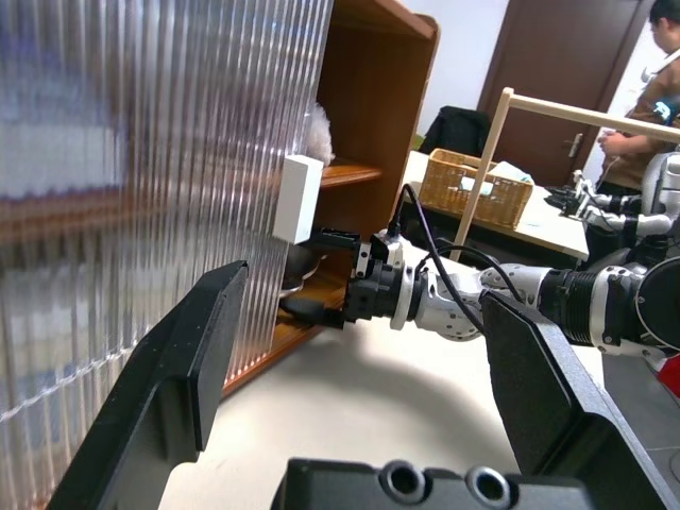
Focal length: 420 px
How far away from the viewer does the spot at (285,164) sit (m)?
0.289

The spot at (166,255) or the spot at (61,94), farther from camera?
spot at (166,255)

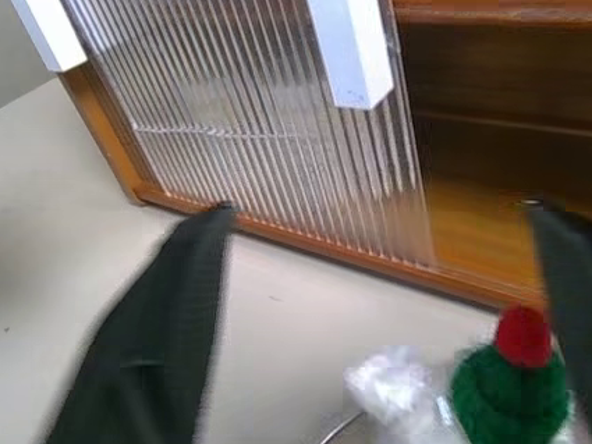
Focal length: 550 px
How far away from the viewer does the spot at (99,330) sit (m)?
0.078

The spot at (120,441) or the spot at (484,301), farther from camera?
spot at (484,301)

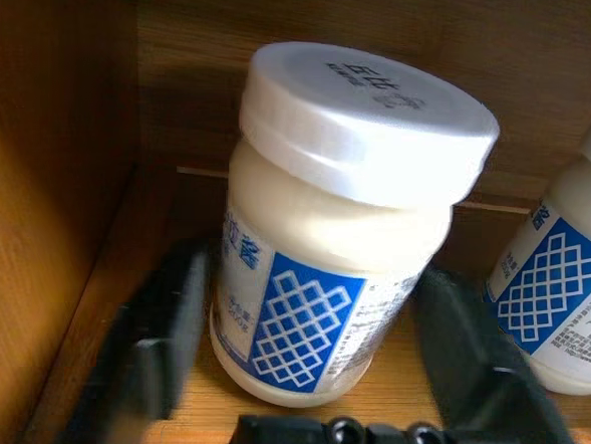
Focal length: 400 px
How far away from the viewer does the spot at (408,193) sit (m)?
0.072

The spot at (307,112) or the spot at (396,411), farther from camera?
spot at (396,411)

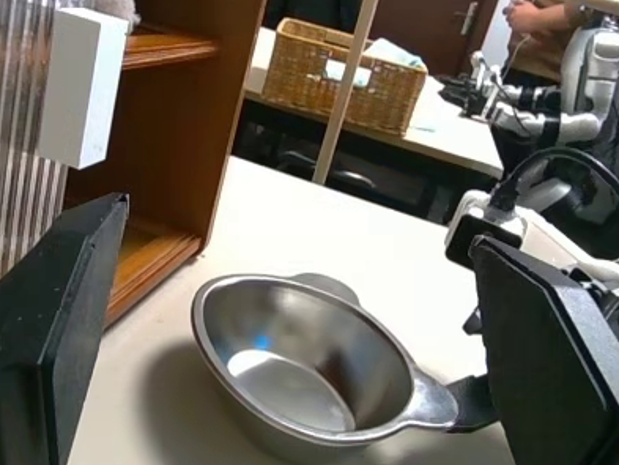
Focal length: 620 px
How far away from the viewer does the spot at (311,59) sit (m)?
1.130

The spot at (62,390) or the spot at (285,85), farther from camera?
spot at (285,85)

